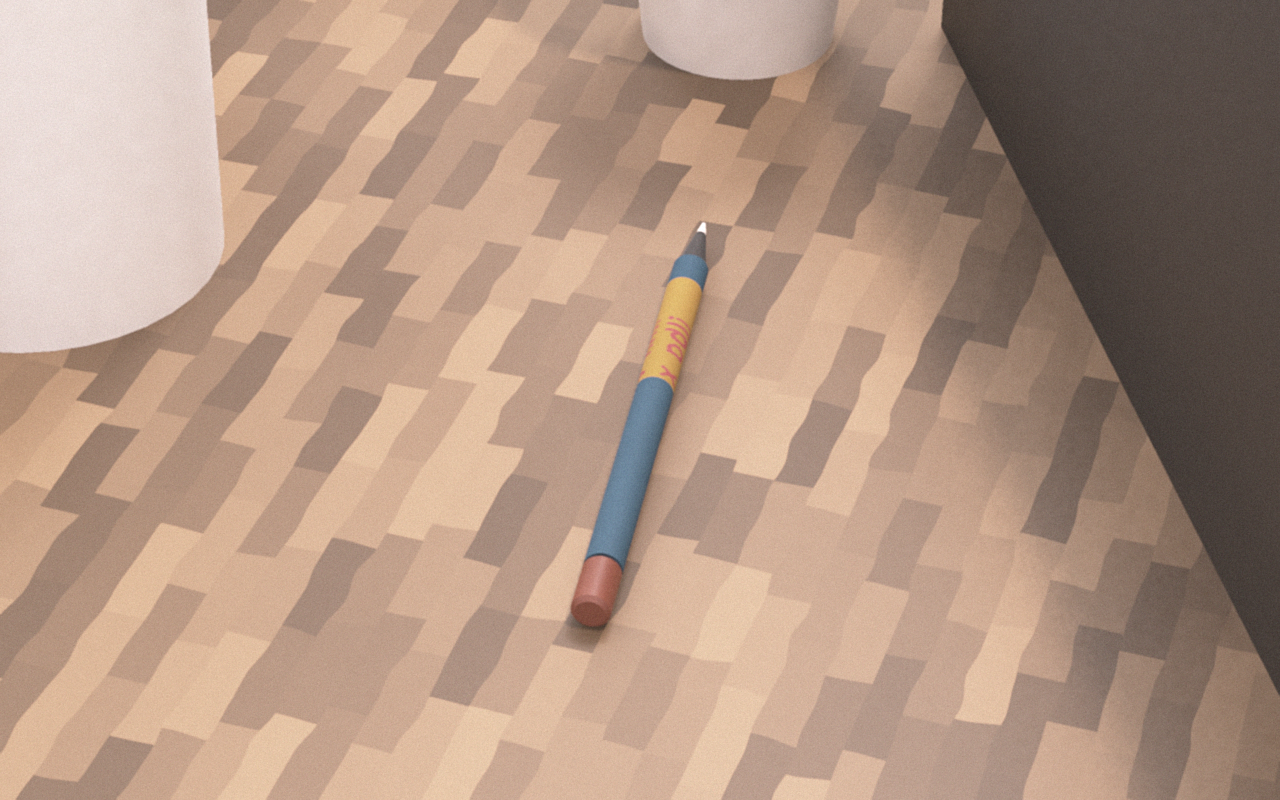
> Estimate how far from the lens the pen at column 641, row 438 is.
approx. 0.712 meters
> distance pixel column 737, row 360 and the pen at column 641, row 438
approx. 0.047 meters
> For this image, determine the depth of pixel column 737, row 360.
approx. 0.750 meters
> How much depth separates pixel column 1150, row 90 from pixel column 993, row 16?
approx. 0.117 meters
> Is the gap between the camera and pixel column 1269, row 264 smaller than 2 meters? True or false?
true
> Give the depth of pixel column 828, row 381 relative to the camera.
approx. 0.743 meters
